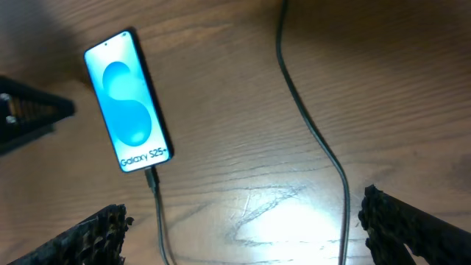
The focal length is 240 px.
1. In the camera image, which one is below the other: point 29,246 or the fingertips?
Point 29,246.
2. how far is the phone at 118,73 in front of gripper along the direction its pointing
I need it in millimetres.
211 millimetres.
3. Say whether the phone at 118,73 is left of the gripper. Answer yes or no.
Yes.
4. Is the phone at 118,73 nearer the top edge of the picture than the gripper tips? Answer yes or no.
Yes.
